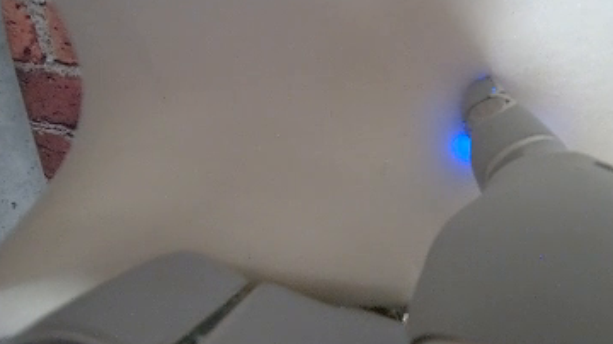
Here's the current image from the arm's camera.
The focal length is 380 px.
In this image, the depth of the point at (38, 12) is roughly 0.497 m.
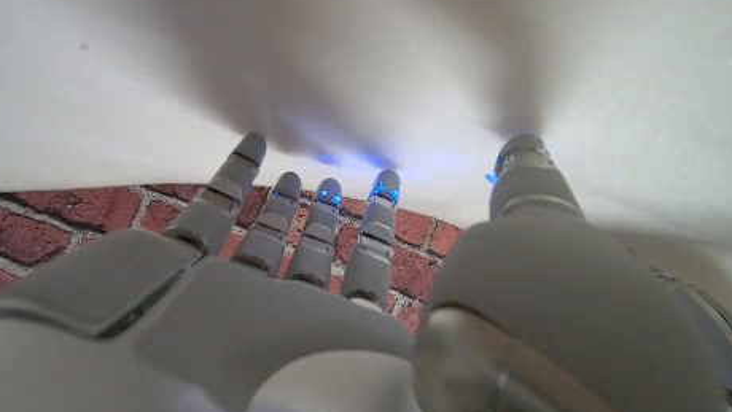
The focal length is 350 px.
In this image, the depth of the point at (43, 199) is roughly 0.376 m.
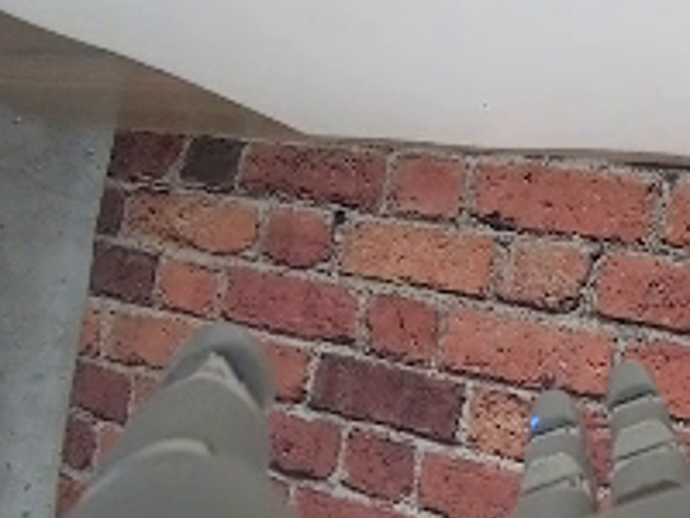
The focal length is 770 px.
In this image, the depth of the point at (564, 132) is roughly 0.562 m.
